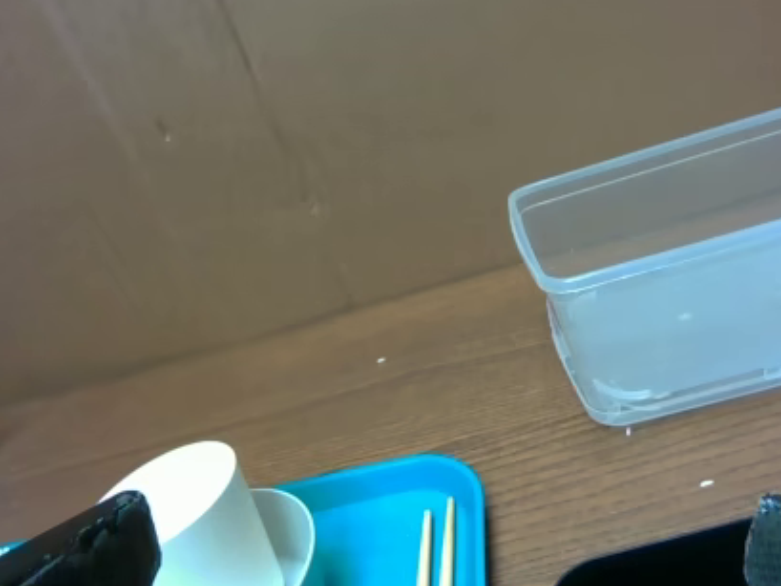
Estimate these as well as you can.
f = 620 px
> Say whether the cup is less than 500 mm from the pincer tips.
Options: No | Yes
Yes
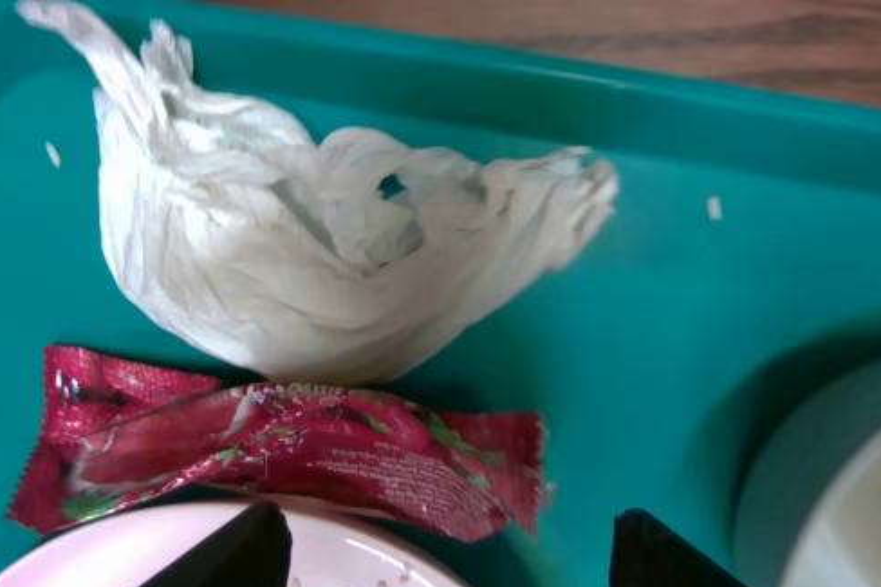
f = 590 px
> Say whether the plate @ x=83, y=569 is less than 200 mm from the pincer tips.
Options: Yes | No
Yes
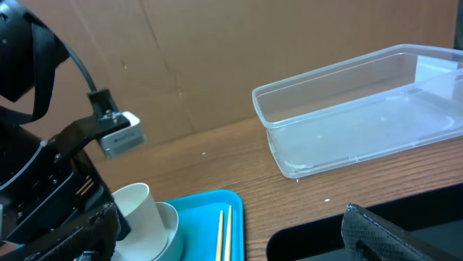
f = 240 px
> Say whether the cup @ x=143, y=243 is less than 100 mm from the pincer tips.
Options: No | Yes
No
